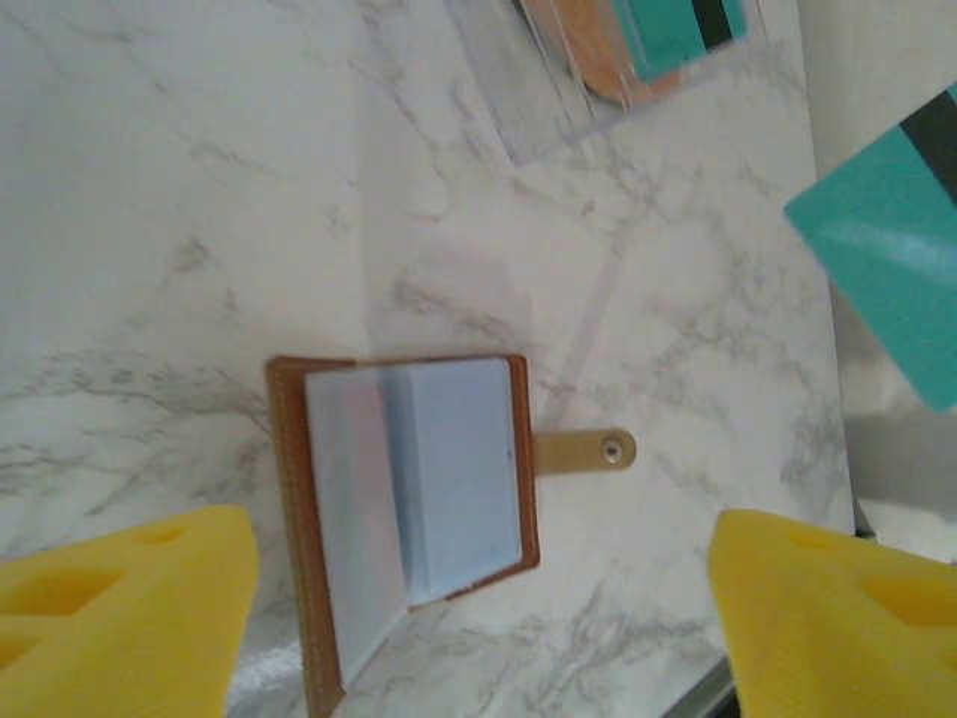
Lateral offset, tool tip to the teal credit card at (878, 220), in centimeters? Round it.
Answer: Right: 11cm
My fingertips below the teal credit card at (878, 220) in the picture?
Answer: Yes
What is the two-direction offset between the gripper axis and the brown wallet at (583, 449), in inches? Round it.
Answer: Right: 2in, down: 4in
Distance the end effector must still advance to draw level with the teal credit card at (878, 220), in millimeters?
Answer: 98mm
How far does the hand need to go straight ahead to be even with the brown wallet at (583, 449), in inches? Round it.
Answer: 7in
